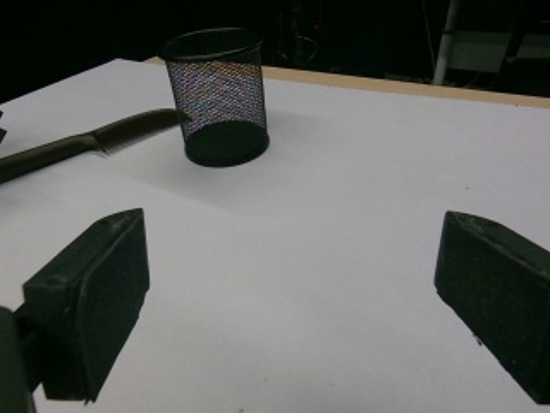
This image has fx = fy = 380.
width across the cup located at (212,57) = 7.4cm
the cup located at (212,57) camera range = 27.6cm
